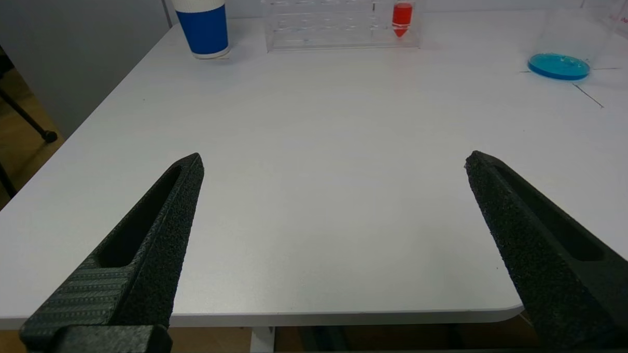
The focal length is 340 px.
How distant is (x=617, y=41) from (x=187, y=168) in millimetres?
667

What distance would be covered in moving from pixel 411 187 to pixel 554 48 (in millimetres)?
330

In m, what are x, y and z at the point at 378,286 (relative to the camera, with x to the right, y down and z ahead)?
(0.043, 0.074, 0.226)

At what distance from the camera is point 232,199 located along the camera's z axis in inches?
11.41

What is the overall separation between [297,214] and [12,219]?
24.6 cm

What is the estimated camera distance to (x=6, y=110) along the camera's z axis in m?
1.925

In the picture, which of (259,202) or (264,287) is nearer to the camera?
(264,287)

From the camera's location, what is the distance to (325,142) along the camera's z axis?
0.343 m

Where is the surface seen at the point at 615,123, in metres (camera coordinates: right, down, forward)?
(0.316, -0.055, 0.347)

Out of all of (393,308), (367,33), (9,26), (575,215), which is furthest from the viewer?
(9,26)

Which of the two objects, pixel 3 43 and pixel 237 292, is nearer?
pixel 237 292

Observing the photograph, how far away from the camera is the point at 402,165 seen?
1.027 ft

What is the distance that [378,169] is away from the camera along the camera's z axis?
0.311 m

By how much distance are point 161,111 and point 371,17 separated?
37.1 cm

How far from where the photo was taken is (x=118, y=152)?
0.344 metres

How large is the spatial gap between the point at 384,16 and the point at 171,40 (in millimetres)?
368

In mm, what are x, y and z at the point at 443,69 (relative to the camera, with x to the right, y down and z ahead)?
(177, -146, 454)

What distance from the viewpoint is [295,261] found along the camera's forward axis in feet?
0.796

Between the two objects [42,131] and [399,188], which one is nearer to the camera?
[399,188]

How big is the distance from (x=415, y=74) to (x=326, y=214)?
0.268 metres

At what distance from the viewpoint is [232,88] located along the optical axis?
17.16 inches

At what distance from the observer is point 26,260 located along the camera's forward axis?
0.253 meters

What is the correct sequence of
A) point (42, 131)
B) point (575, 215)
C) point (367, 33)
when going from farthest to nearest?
point (42, 131)
point (367, 33)
point (575, 215)
